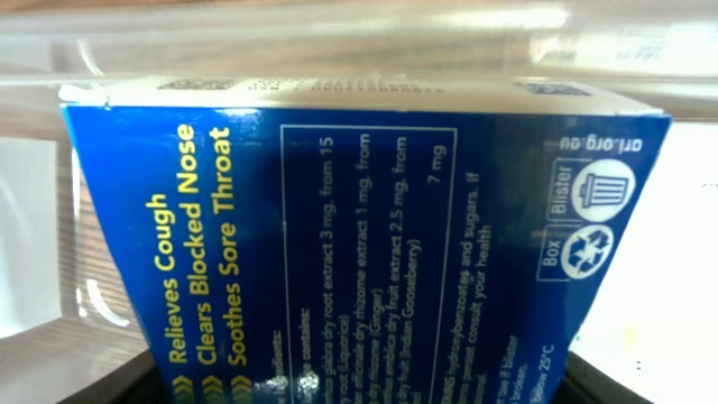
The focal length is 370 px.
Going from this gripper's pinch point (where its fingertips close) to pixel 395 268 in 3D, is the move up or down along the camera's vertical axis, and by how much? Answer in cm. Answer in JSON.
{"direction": "up", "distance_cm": 2.5}

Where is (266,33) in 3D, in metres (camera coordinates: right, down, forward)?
(-0.041, -0.076, 0.165)

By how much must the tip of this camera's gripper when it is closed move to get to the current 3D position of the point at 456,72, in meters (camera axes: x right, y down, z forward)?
(0.042, -0.088, 0.057)

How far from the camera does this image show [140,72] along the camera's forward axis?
0.178m

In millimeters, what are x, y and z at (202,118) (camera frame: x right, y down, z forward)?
(-19, -10, 45)

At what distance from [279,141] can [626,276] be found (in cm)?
15.8

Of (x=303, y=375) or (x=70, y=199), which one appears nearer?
(x=303, y=375)

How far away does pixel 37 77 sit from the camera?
0.189 metres

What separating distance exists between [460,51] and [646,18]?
2.71 inches

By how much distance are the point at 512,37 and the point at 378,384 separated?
0.467ft

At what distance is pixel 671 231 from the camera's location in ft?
0.460

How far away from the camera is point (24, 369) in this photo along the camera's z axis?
20.8 centimetres

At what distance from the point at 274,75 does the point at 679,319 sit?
19.6 centimetres

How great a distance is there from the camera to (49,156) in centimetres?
19.2

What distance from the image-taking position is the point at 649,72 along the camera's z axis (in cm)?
13.8

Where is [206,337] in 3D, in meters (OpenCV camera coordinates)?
(-0.024, 0.022, 0.057)

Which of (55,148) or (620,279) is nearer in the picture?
(620,279)

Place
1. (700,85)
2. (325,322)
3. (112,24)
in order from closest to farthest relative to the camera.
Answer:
(325,322) → (700,85) → (112,24)

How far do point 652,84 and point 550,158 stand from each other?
0.133 meters

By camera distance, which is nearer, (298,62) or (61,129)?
(298,62)

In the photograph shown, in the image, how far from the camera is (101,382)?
0.198ft

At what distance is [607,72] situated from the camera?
5.54 inches

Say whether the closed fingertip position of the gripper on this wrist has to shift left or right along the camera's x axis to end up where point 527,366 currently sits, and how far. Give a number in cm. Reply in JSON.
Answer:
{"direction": "right", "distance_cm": 2.8}

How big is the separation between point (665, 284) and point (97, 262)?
0.869ft

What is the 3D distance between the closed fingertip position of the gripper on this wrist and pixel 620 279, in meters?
0.118

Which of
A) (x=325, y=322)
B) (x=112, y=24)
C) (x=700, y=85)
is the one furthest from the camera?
(x=112, y=24)

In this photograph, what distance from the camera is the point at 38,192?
0.195 metres
